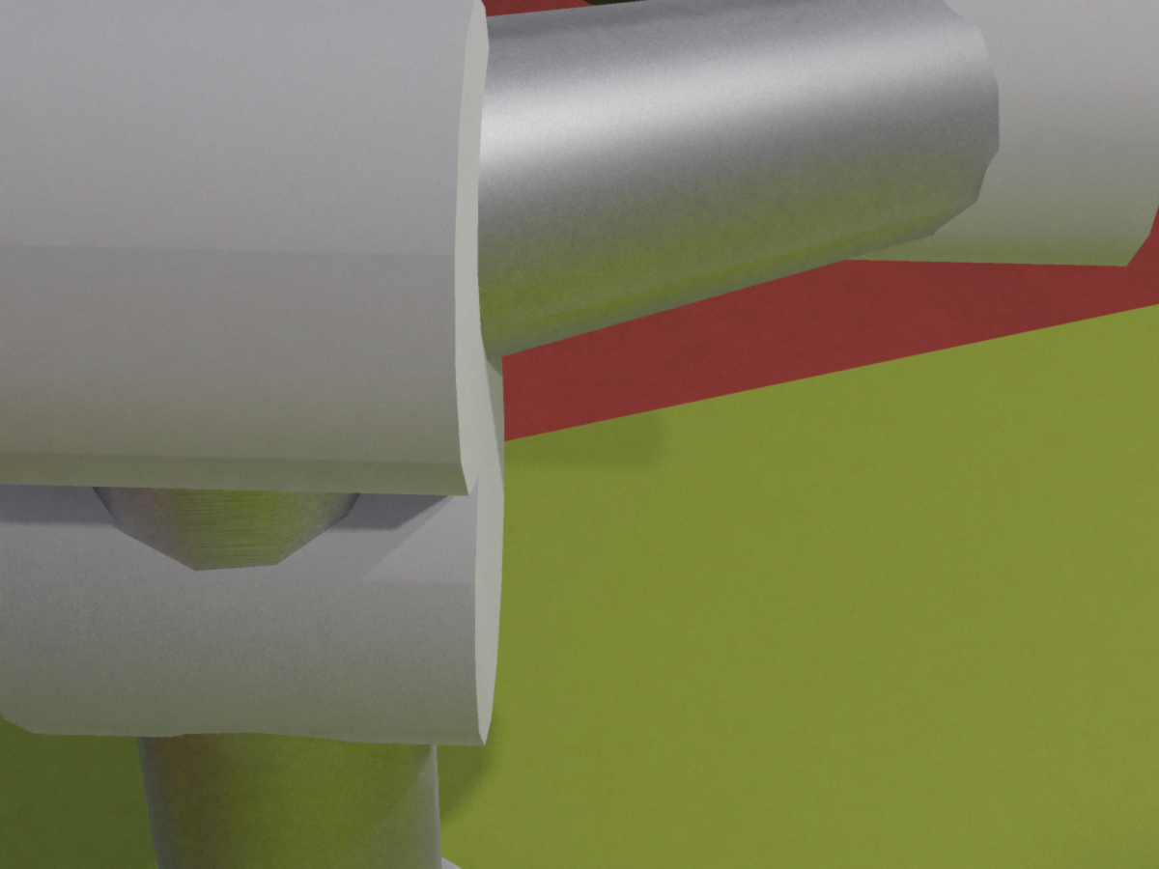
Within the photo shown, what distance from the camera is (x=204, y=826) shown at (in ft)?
1.317

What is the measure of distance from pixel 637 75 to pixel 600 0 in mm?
246

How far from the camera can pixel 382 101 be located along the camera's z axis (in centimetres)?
28.8

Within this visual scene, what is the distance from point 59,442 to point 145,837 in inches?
12.19

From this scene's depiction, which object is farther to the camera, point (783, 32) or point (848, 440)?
point (848, 440)

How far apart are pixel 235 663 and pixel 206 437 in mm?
71

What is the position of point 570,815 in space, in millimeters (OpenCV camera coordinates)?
(-3, 132, 590)

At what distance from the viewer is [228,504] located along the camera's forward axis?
1.097 feet

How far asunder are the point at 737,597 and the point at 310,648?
1.187 feet

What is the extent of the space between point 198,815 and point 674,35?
8.34 inches

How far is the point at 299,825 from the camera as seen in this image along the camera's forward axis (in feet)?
1.308

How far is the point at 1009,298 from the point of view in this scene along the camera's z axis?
238.3 centimetres

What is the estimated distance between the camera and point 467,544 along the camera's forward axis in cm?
34.9

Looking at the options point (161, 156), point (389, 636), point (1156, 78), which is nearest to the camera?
point (161, 156)

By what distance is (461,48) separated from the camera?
11.60 inches

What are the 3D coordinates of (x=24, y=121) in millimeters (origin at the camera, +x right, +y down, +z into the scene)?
(-93, -53, 286)

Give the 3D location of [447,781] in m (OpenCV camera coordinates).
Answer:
(-0.047, 0.123, 0.603)

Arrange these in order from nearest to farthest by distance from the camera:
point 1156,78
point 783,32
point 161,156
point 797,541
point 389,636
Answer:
point 161,156 < point 389,636 < point 783,32 < point 1156,78 < point 797,541

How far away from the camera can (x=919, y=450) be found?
2.592 feet

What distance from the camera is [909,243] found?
0.485 metres

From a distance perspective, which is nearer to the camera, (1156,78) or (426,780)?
(426,780)
